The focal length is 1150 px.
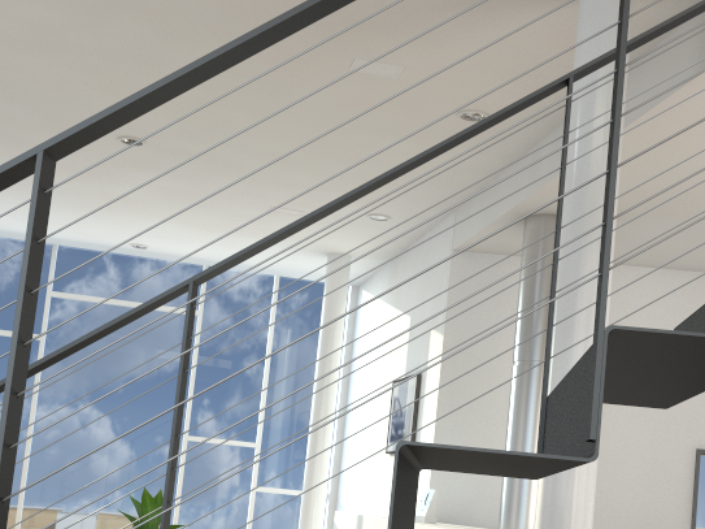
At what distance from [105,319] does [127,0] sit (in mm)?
4365

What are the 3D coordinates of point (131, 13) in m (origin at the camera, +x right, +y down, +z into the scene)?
(-0.71, -0.81, 3.85)

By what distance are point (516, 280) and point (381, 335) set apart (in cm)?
162

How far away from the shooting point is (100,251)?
7.92m

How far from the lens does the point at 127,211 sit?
6635mm

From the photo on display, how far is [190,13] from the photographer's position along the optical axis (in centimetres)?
380

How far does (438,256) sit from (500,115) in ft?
12.1

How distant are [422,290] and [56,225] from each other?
7.98ft

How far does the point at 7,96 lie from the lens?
15.9 ft

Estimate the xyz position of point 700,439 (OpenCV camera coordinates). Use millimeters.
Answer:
(1696, 851, 5502)

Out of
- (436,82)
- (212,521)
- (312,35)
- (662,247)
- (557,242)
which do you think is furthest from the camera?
(212,521)

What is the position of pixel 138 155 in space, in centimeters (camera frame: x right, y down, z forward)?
(-100, -50, 548)

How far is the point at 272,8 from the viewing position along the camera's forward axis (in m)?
3.68

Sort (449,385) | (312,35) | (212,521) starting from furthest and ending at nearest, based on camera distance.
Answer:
(212,521), (449,385), (312,35)

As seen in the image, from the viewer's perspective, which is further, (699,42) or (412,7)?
(412,7)

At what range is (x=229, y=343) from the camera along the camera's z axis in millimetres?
7975

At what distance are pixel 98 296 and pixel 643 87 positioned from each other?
5008 millimetres

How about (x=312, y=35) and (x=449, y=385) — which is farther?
(x=449, y=385)

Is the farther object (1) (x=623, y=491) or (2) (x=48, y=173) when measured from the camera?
(1) (x=623, y=491)

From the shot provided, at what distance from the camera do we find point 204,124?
4907 mm

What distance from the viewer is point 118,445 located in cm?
771

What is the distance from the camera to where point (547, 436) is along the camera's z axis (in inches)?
84.8

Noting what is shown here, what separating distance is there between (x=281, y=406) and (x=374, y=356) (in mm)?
1013
